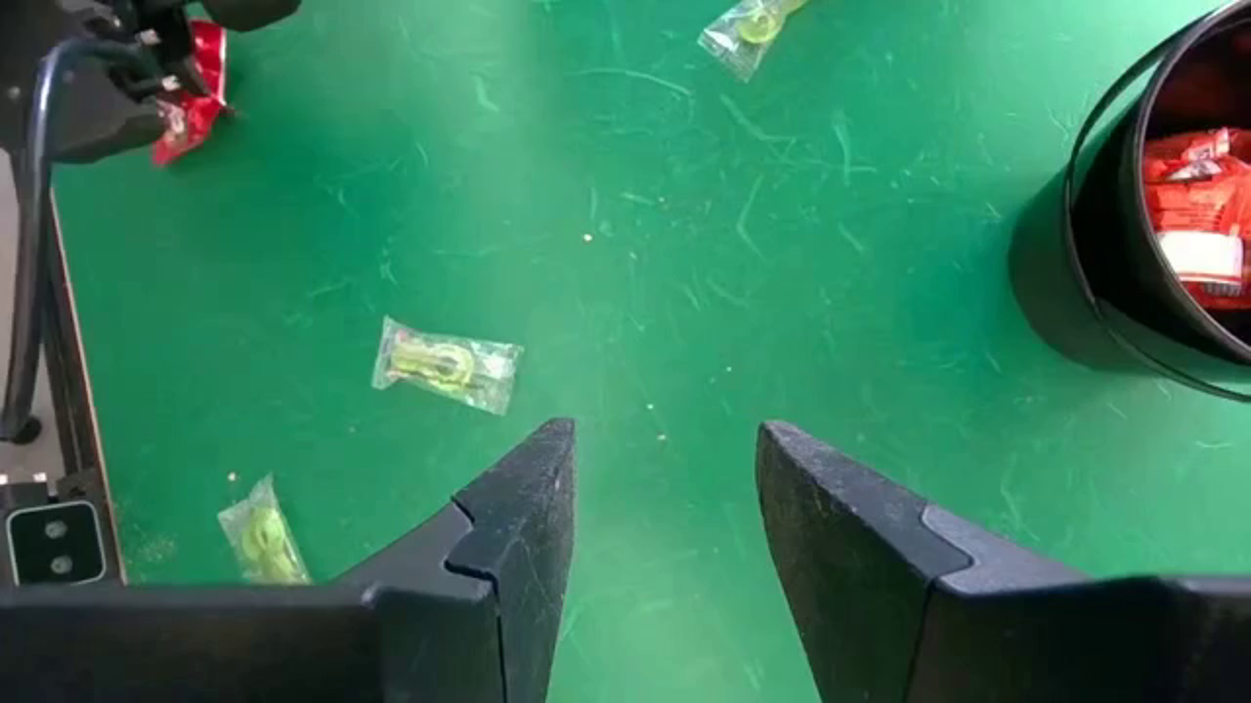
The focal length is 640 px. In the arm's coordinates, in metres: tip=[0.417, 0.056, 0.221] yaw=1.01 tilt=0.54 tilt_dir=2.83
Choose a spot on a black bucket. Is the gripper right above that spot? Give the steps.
Black bucket: pixel (1187, 342)
Going straight down, the gripper lands at: (704, 455)
Gap right in the picture ≈ 0.168 m
Gap up in the picture ≈ 0.038 m
Picture right, in the arm's axes = (cos(yaw), sin(yaw)) = (cos(1.01), sin(1.01)) = (0.532, 0.847)
Picture up, in the arm's axes = (-sin(yaw), cos(yaw)) = (-0.847, 0.532)
Move = gap right · picture right + gap up · picture up = 0.168 · (0.532, 0.847) + 0.038 · (-0.847, 0.532) = (0.057, 0.163) m
New position = tip + move = (0.417, 0.056) + (0.057, 0.163) = (0.474, 0.219) m
Distance to move = √(0.057² + 0.163²) = 0.173 m
Lined up (within 0.02 m)? 0.173 ≥ 0.02, so no
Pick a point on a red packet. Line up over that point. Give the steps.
Red packet: pixel (192, 110)
Going straight down, the gripper lands at: (704, 455)
Gap right in the picture ≈ -0.284 m
Gap up in the picture ≈ 0.191 m
Picture right, in the arm's axes = (cos(yaw), sin(yaw)) = (cos(1.01), sin(1.01)) = (0.532, 0.847)
Picture up, in the arm's axes = (-sin(yaw), cos(yaw)) = (-0.847, 0.532)
Move = gap right · picture right + gap up · picture up = -0.284 · (0.532, 0.847) + 0.191 · (-0.847, 0.532) = (-0.313, -0.139) m
New position = tip + move = (0.417, 0.056) + (-0.313, -0.139) = (0.104, -0.083) m
Distance to move = √((-0.313)² + (-0.139)²) = 0.342 m
Lined up already (within 0.02 m)? 0.342 ≥ 0.02, so no
